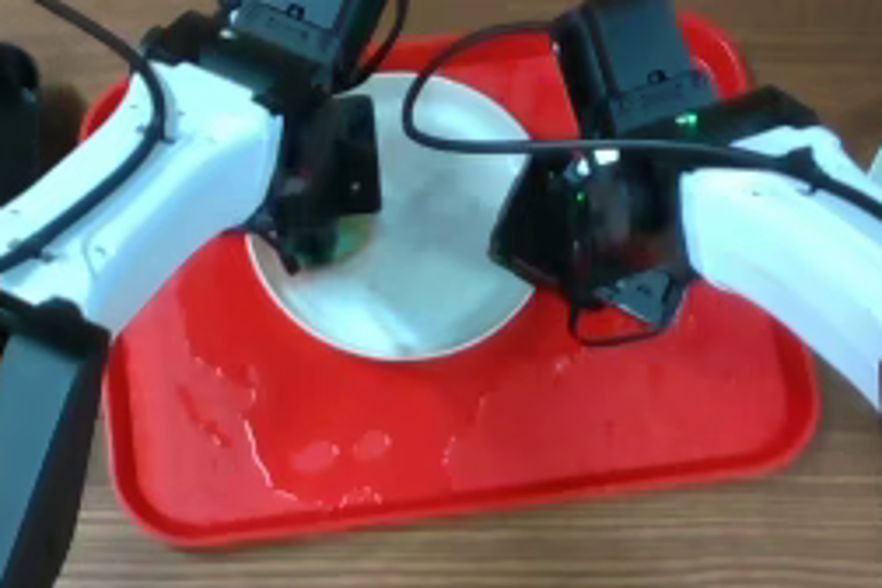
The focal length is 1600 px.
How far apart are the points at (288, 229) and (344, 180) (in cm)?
4.1
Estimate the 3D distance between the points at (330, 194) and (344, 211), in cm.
1.2
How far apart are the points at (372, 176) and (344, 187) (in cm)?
1.6
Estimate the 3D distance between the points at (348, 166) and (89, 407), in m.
0.36
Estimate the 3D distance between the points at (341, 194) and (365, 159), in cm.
2.3
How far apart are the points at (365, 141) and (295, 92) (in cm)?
19.4
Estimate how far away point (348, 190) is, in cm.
85.6
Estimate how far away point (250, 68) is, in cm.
66.8
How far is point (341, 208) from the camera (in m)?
0.86
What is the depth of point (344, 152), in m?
0.86
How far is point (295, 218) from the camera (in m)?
0.86
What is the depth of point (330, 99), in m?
0.70
